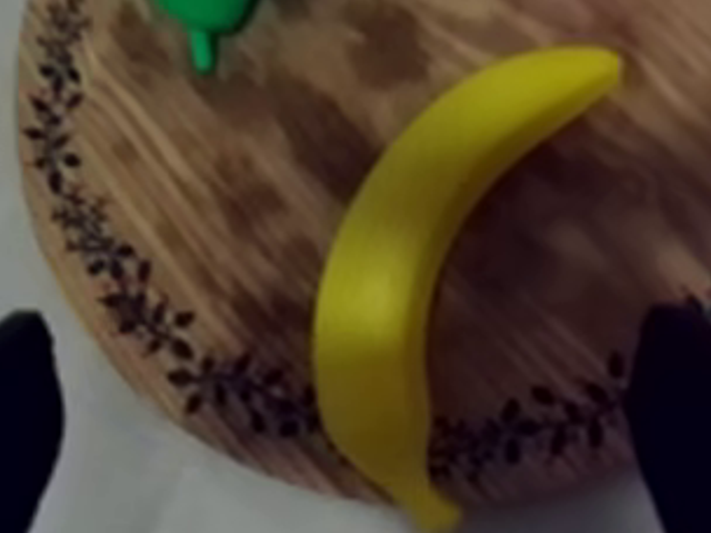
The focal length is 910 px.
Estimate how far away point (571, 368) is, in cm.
25.9
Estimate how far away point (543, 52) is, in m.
0.259
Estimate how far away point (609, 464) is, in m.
0.249
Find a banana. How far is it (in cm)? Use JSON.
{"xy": [532, 92], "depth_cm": 25.3}
